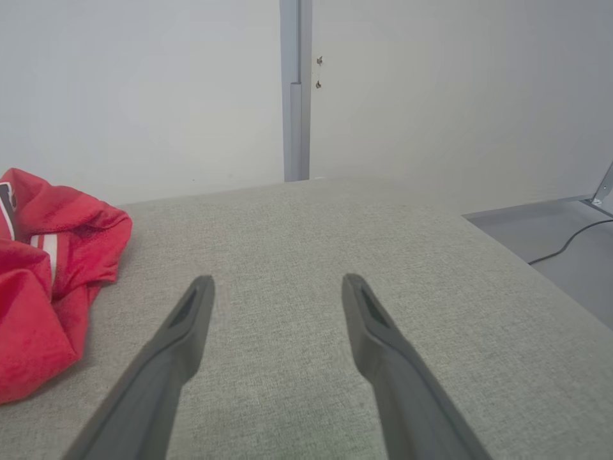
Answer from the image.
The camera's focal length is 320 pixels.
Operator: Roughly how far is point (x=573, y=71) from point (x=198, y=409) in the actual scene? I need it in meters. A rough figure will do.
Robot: Around 1.06 m
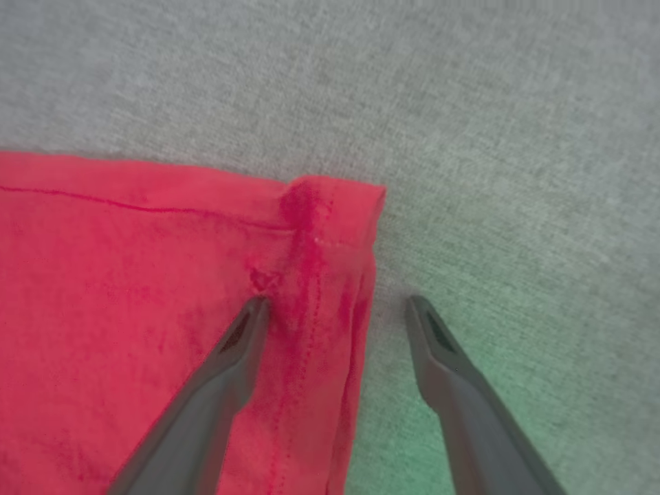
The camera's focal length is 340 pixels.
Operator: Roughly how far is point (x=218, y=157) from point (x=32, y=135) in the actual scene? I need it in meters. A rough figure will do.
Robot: Around 0.06 m
